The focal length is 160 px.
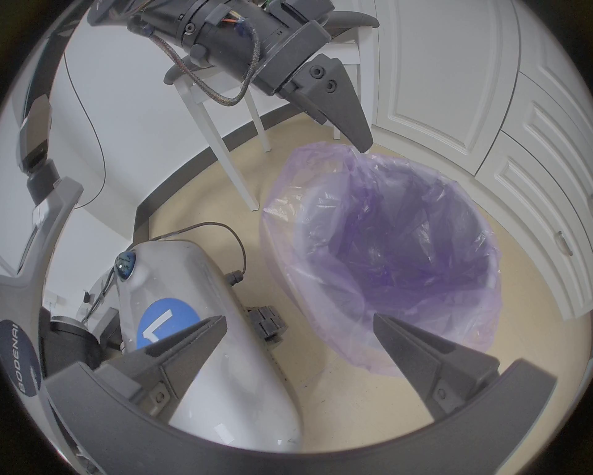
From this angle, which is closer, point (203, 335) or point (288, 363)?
point (203, 335)

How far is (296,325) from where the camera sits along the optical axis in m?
0.326

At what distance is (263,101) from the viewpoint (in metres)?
0.719

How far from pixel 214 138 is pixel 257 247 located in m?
0.302

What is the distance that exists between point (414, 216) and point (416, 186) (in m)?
0.044

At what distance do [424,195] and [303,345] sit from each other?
13.94 inches

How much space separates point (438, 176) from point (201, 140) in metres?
0.950

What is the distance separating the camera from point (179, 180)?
70.4 centimetres

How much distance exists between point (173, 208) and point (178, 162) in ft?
0.795

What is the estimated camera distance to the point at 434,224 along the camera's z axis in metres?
0.180

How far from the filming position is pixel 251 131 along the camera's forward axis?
2.639 feet

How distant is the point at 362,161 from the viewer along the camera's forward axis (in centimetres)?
18.9

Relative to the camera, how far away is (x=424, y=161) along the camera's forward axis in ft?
1.494

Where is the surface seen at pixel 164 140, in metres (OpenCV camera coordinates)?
(-0.630, -0.465, 0.551)

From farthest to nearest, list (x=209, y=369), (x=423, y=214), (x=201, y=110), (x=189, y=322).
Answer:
1. (x=201, y=110)
2. (x=423, y=214)
3. (x=189, y=322)
4. (x=209, y=369)

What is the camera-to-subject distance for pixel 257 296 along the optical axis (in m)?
0.378

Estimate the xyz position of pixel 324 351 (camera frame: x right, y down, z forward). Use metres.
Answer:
(0.059, 0.237, 0.290)

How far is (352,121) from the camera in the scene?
82 mm

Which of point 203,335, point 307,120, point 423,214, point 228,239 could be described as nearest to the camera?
point 203,335

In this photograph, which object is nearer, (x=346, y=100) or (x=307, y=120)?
(x=346, y=100)

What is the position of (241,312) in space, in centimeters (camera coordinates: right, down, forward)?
(-6.2, 8.3, 16.5)

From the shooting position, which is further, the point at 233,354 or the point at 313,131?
the point at 313,131

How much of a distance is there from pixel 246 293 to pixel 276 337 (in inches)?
6.80
